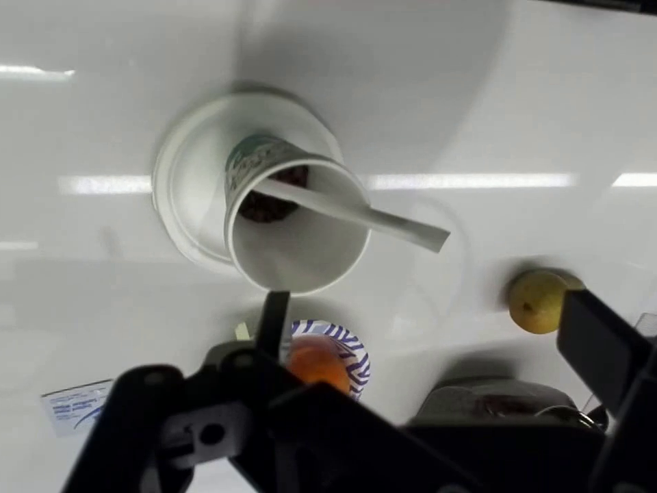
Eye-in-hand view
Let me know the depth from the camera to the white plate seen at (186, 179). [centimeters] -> That's 37.6 cm.
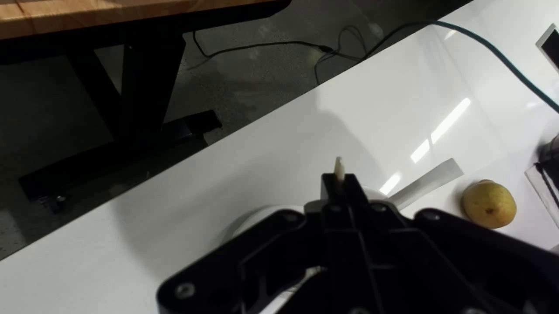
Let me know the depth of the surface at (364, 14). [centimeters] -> That's 220.1 cm.
